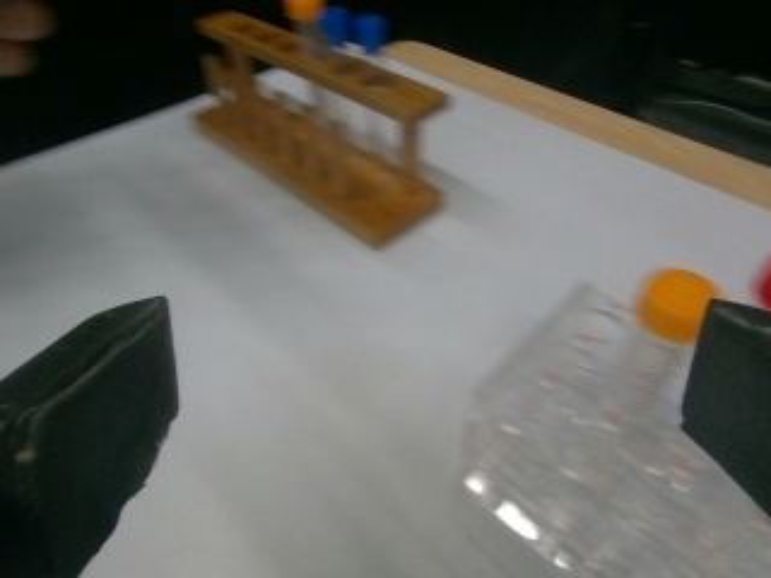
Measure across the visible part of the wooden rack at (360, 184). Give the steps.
True size ≈ 9.7 cm
Edge pixels: (288, 185), (342, 54)
Size in the image = √((342 - 288)² + (185 - 54)²) = 142 px
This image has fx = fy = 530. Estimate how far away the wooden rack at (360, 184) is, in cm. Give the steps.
Distance from the camera = focal length × true size / size in the image = 530 × 9.7 / 142 = 36.2 cm
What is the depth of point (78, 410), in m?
0.062
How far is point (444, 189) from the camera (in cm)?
39.7
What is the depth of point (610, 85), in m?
1.526
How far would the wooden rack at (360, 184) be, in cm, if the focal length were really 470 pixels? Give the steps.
Distance from the camera = focal length × true size / size in the image = 470 × 9.7 / 142 = 32.1 cm
